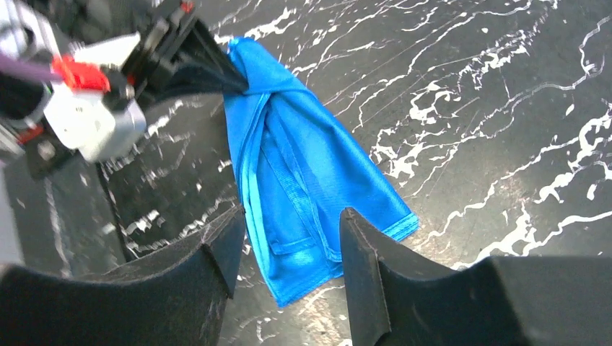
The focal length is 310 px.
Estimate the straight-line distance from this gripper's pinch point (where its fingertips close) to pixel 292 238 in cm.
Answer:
13.4

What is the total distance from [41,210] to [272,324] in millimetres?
316

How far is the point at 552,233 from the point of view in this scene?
23.4 centimetres

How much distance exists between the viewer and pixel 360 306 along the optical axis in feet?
0.31

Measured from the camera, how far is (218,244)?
0.330 feet

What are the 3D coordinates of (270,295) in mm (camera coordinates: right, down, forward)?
(-32, 105, 274)

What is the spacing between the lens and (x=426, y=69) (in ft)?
0.97

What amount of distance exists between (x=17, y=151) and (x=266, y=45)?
35.9 centimetres

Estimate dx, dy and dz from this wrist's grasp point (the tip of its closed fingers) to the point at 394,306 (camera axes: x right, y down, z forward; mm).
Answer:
(24, 7, -90)

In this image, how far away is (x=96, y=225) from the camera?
34.4 cm

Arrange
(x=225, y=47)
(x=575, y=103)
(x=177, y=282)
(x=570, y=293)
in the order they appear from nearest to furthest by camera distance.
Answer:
1. (x=570, y=293)
2. (x=177, y=282)
3. (x=575, y=103)
4. (x=225, y=47)

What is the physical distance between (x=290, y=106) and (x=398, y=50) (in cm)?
12.0

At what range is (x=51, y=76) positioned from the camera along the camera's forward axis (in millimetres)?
176

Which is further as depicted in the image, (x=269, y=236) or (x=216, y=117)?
(x=216, y=117)

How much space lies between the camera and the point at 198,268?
0.269ft

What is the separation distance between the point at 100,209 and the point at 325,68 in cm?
29.3

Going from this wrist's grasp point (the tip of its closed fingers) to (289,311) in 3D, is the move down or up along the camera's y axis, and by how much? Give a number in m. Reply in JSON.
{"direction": "down", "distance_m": 0.098}

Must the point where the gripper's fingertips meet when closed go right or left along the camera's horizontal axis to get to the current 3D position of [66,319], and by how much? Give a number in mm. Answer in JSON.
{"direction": "left", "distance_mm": 24}

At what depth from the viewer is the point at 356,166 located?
27.2cm

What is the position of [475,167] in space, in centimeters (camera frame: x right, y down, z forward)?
(14.1, -0.7, 26.0)

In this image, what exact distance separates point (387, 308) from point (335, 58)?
0.30 metres

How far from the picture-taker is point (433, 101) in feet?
0.93

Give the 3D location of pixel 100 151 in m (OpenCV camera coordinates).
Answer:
(-0.125, -0.015, 0.188)

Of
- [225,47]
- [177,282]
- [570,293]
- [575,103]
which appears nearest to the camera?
[570,293]

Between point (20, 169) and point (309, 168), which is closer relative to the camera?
point (309, 168)

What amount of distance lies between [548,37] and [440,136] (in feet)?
0.43

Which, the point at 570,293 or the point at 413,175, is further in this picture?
the point at 413,175
